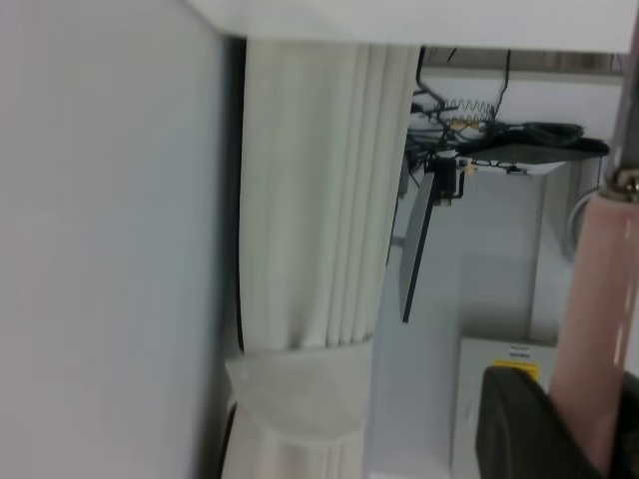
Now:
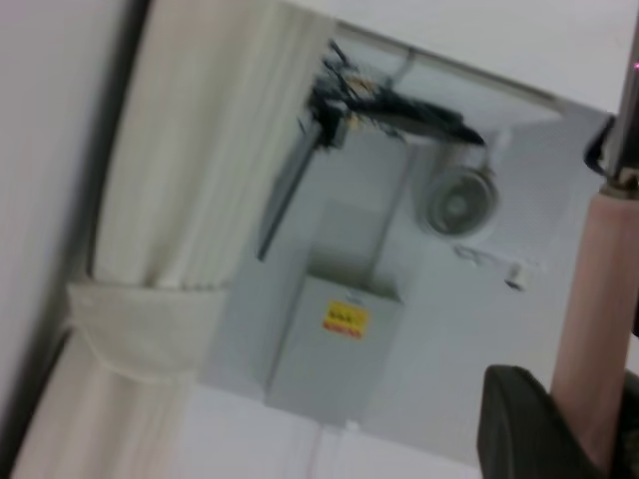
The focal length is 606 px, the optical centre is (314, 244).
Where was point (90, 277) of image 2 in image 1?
[242, 351]
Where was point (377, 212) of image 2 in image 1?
[520, 255]
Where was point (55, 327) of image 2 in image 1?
[223, 406]
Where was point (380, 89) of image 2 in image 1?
[486, 122]
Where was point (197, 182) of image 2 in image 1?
[319, 237]
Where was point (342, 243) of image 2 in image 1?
[491, 296]
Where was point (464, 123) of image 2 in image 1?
[585, 134]
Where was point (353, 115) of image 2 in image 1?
[468, 162]
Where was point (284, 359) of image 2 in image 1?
[459, 431]
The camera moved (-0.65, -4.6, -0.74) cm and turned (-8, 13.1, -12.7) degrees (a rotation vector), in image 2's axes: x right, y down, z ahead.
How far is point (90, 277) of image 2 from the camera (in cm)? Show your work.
Match in image 1: (242, 351)
Lens distortion: small
Corrected for the turn = (242, 351) rotated by (8, -13.1, 12.7) degrees = (84, 234)
Parallax in y = 234 - 277 = -43 px
Pixels from centre = 234 - 244 = -10 px
Depth = (focal length * move down - pixels from centre * move ahead) / parallax = (606 * (-4.6) - (-10) * (-0.74)) / (-43) = (-2787.6 - 7.4) / (-43) = -2795 / (-43) = 65.0 cm
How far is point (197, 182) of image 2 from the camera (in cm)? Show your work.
Match in image 1: (319, 237)
Lens distortion: small
Corrected for the turn = (319, 237) rotated by (8, -13.1, 12.7) degrees = (190, 136)
Parallax in y = 136 - 182 = -46 px
Pixels from centre = 136 - 244 = -108 px
Depth = (focal length * move down - pixels from centre * move ahead) / parallax = (606 * (-4.6) - (-108) * (-0.74)) / (-46) = (-2787.6 - 79.92) / (-46) = -2867.52 / (-46) = 62.3 cm
